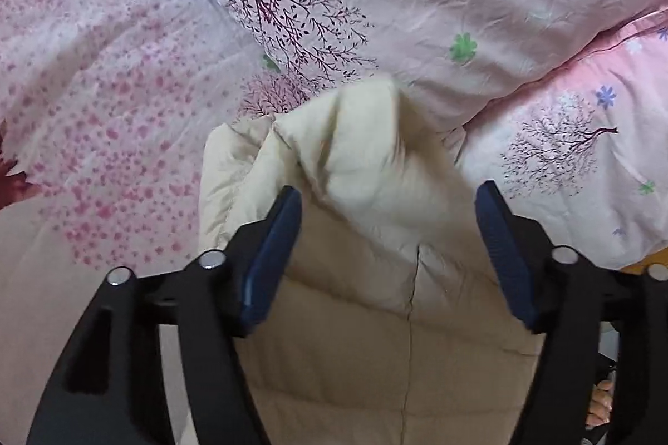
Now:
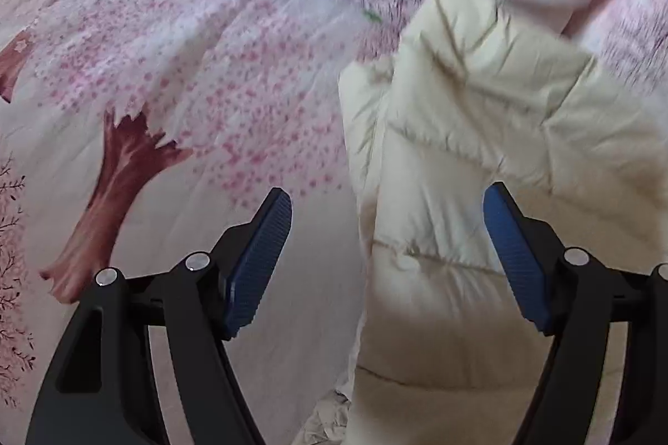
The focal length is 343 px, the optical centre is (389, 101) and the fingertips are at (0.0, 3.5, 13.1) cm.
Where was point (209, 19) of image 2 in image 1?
[90, 32]
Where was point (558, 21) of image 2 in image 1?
[470, 108]
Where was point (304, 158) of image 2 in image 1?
[154, 219]
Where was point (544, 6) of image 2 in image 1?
[459, 94]
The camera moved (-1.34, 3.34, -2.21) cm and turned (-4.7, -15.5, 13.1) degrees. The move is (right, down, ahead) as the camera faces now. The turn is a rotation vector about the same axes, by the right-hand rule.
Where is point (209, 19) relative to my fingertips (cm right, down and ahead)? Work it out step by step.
Same point in image 1: (90, 32)
Lens distortion: too large to triangulate
Depth ≈ 18.1 cm
Right of the camera ≈ -10.8 cm
Down from the camera ≈ -4.9 cm
From the fingertips = (right, down, depth) - fingertips = (-10.8, -4.9, 18.1) - (0.0, 3.5, 13.1) = (-10.8, -8.4, 5.0) cm
Is that point where the fingertips would close? no
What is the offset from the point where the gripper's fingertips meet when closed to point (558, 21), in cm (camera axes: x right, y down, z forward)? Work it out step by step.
Same point in image 1: (470, 108)
Lens distortion: too large to triangulate
Depth ≈ 28.9 cm
Right of the camera ≈ 15.9 cm
Down from the camera ≈ -7.5 cm
From the fingertips = (right, down, depth) - fingertips = (15.9, -7.5, 28.9) - (0.0, 3.5, 13.1) = (15.9, -11.0, 15.8) cm
Is that point where the fingertips would close? no
